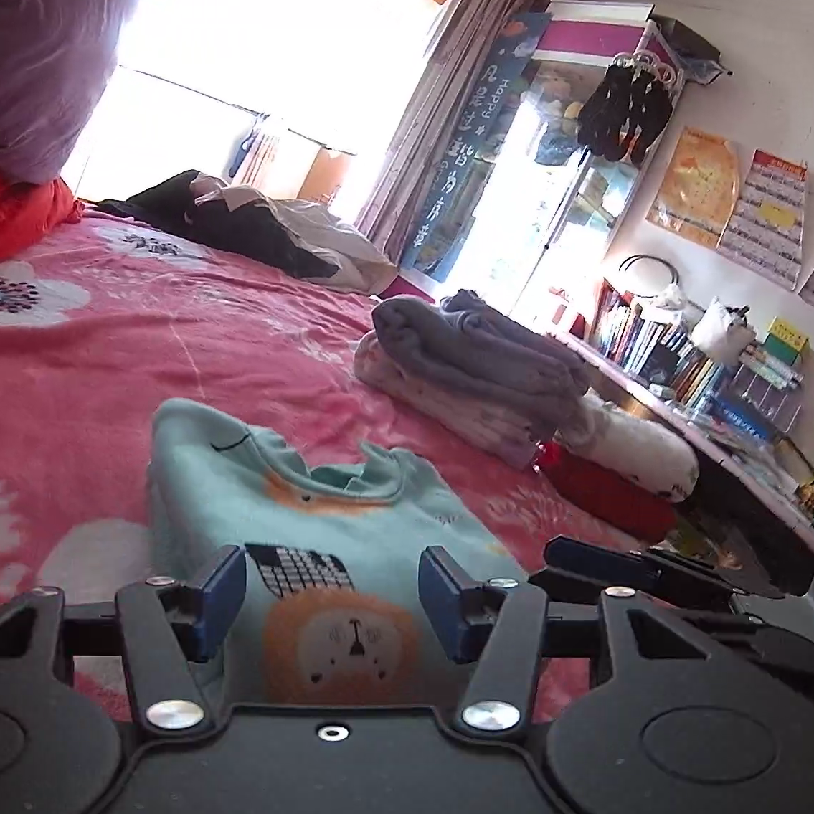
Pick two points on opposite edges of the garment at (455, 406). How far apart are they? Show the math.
Physical size ≈ 24.4 cm
Endpoints: (356, 351), (535, 451)
Apparent size = sqrt((535 - 356)^2 + (451 - 351)^2) = 205 px
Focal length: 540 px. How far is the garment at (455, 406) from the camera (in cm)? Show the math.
Distance from the camera = focal length * physical size / apparent size = 540 * 24.4 / 205 = 64.3 cm
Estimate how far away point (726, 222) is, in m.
1.43
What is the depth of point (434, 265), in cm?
220.9
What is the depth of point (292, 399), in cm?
48.1
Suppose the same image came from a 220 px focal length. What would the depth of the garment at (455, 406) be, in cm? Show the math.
Distance from the camera = focal length * physical size / apparent size = 220 * 24.4 / 205 = 26.2 cm
